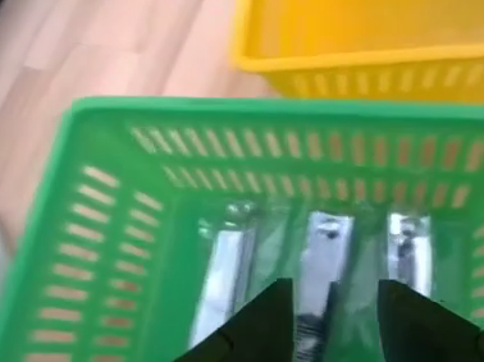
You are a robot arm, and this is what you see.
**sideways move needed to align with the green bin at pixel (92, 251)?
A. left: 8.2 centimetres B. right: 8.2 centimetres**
A

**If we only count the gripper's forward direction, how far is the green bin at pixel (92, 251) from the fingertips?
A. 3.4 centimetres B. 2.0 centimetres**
A

